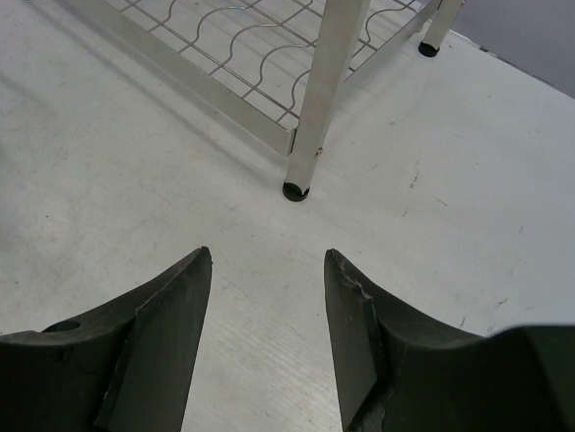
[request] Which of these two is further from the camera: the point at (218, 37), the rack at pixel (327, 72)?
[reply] the point at (218, 37)
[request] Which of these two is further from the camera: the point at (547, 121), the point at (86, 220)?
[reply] the point at (547, 121)
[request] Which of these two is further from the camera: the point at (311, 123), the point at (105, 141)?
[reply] the point at (105, 141)
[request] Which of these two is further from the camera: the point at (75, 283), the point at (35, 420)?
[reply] the point at (75, 283)
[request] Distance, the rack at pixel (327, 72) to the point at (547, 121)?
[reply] 333 mm
